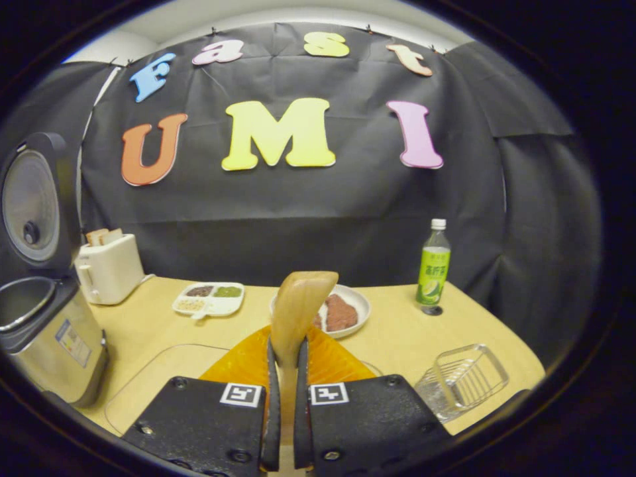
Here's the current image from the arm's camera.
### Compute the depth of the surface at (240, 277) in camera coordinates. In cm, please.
approximately 63.8 centimeters

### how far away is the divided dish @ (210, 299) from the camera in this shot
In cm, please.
approximately 42.0 centimeters

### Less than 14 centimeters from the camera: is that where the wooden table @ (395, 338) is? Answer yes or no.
no

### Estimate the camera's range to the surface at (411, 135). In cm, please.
approximately 58.8 centimeters

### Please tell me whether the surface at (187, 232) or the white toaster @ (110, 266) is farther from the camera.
the surface at (187, 232)

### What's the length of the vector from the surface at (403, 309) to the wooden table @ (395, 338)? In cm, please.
approximately 12.0 centimeters

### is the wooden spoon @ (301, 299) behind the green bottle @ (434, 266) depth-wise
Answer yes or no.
no

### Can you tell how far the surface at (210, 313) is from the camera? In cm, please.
approximately 36.6 centimeters

